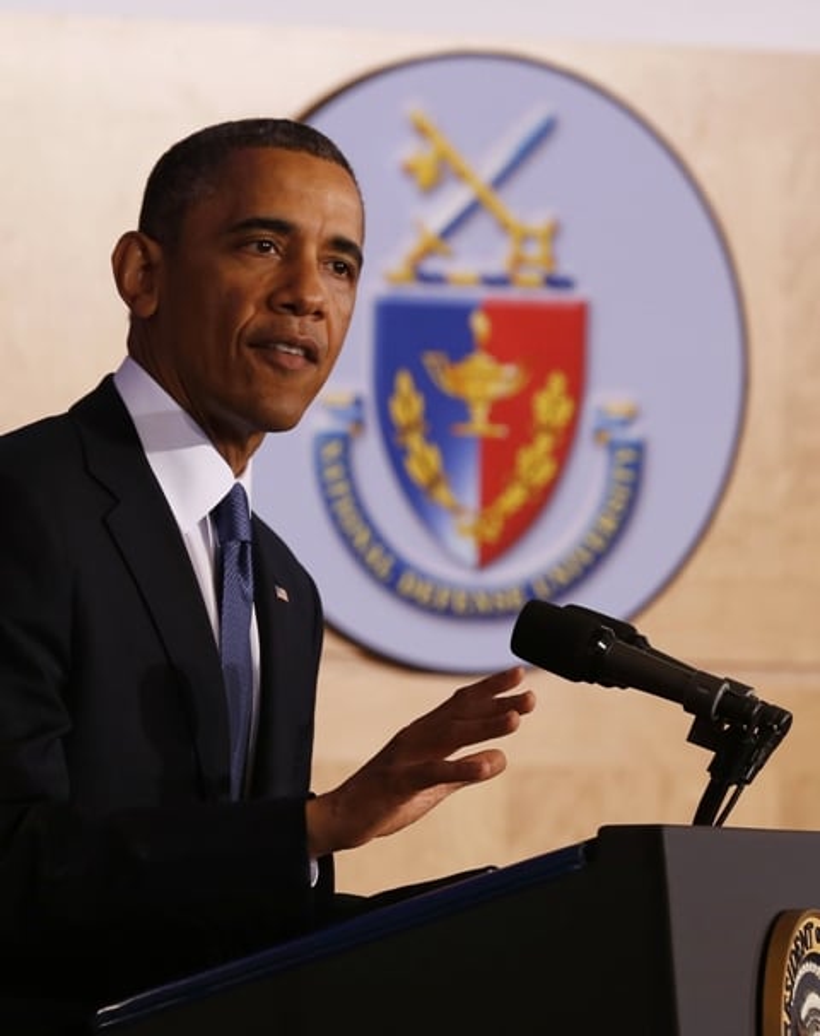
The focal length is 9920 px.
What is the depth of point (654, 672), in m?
7.280
